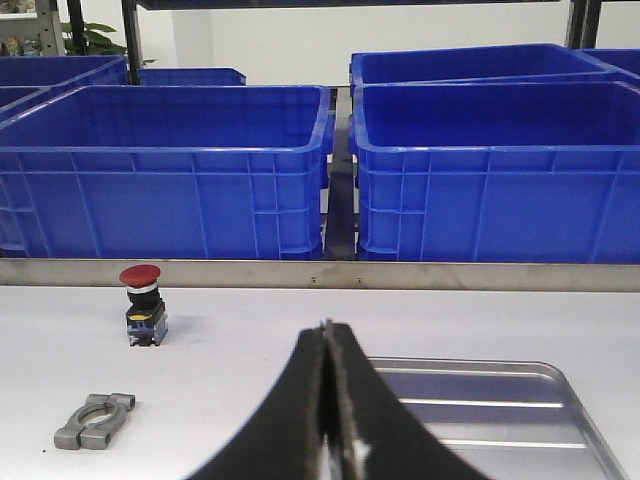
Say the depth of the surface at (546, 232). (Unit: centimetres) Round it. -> About 57 centimetres from the camera.
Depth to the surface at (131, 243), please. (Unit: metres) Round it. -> About 0.62 metres.
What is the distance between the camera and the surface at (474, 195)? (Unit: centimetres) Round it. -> About 56 centimetres from the camera.
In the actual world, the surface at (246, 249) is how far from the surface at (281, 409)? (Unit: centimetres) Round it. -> It's about 54 centimetres.
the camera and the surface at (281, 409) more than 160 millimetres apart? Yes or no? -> No
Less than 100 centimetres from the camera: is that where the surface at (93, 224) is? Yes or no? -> Yes
